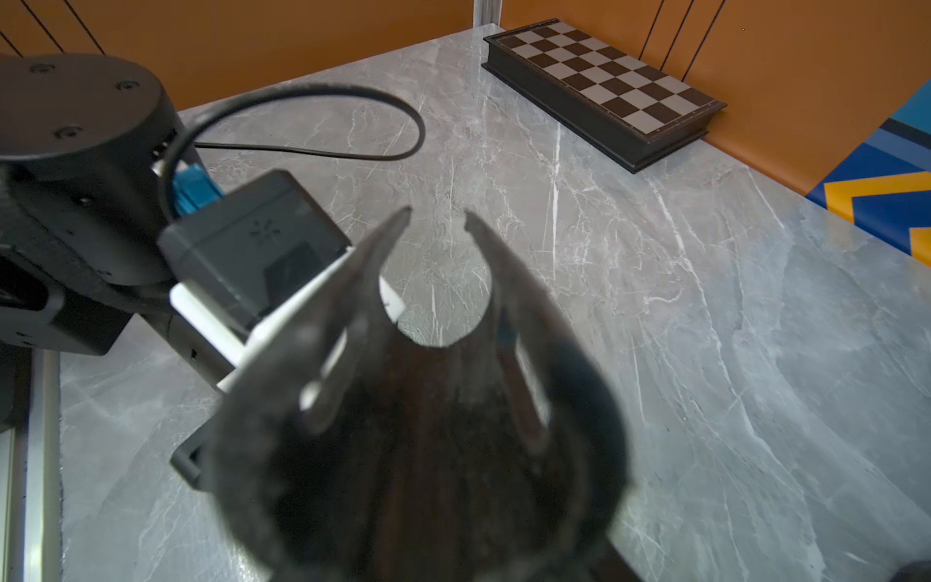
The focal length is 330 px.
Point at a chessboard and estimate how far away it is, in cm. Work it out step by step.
Pixel: (589, 83)
Edge pixels: (487, 38), (687, 142)
Apparent span = √((687 − 487)² + (142 − 38)²) = 225 px
Physical span ≈ 32.5 cm
Distance = focal length × physical span ÷ apparent span = 330 × 32.5 ÷ 225 = 47.7 cm
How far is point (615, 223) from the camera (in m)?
0.348
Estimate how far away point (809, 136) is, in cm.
38.1
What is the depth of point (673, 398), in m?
0.248
